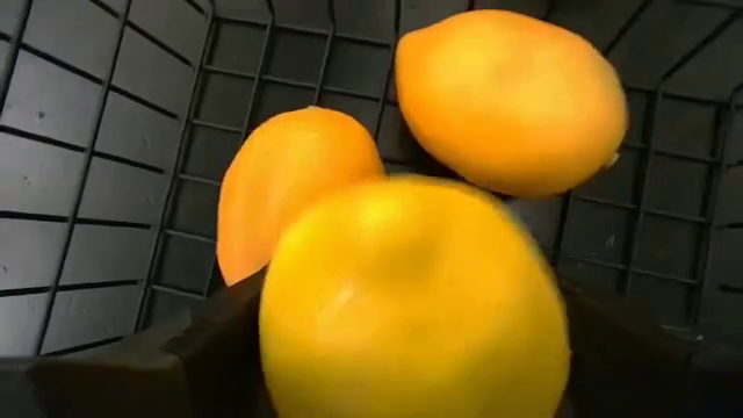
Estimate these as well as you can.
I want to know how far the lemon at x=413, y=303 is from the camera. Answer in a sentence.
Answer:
The depth of the lemon at x=413, y=303 is 6.9 centimeters.
